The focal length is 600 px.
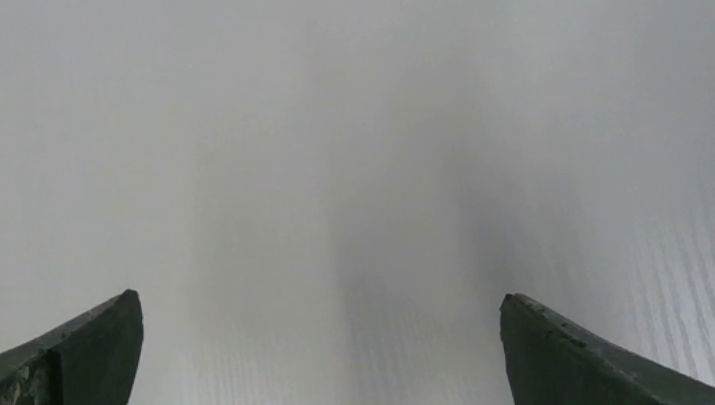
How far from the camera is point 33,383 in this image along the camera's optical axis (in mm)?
90

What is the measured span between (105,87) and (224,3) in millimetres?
75

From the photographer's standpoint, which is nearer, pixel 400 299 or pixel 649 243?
pixel 649 243

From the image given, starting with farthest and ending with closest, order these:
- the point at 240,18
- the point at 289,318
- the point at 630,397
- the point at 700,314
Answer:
the point at 240,18 > the point at 289,318 > the point at 700,314 > the point at 630,397

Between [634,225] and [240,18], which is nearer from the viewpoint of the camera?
[634,225]

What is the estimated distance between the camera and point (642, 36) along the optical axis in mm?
215

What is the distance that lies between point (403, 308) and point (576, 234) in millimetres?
67

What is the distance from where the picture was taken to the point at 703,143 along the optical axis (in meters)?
0.202

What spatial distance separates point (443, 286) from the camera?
222 millimetres

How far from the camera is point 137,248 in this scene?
27.4cm

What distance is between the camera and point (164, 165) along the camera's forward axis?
27.6cm

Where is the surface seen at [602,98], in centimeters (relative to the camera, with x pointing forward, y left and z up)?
(21.5, -8.7, 3.7)

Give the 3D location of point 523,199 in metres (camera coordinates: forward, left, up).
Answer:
(0.218, -0.060, 0.001)

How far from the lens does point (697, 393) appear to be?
88 millimetres

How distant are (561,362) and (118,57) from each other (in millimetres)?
265

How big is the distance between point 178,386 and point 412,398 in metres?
0.104

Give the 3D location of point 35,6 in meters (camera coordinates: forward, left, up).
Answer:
(0.325, 0.178, 0.108)

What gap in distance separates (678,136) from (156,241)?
21.4 cm

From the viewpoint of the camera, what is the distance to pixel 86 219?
287 millimetres

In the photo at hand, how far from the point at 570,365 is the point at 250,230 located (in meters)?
0.171

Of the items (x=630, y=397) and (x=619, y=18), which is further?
(x=619, y=18)

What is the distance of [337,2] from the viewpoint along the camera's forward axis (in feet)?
0.852

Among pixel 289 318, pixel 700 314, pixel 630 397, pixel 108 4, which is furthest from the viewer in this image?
pixel 108 4
